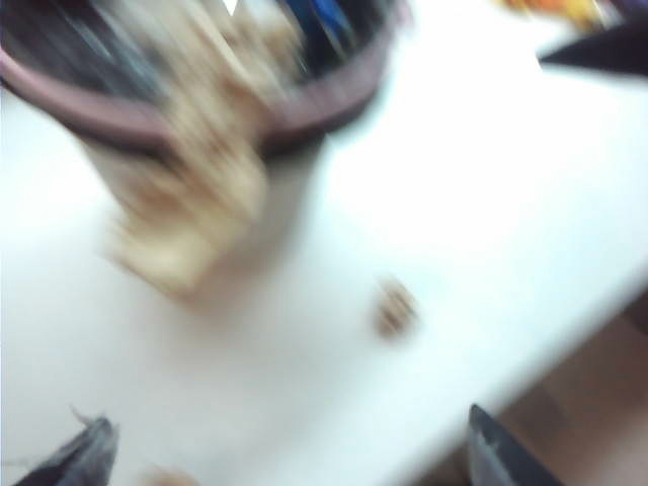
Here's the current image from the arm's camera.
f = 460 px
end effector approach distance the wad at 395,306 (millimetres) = 314
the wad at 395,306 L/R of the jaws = right
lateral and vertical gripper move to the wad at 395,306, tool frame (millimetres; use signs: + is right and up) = 70, -203
